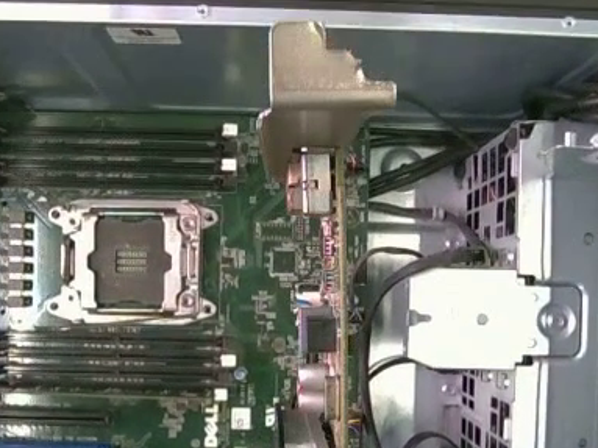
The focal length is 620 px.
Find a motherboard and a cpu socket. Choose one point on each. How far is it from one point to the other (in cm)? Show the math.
Motherboard: pixel (108, 295), depth ≈ 37.3 cm
Cpu socket: pixel (130, 248), depth ≈ 37.3 cm
Difference in the image plane ≈ 3.1 cm
Depth difference = 37.3 - 37.3 = 0.0 cm
Total distance = sqrt(difference in the image plane^2 + depth difference^2) = sqrt(3.1^2 + 0.0^2) = 3.1 cm
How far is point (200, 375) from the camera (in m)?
0.375
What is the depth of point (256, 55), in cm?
27.0
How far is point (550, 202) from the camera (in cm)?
29.8
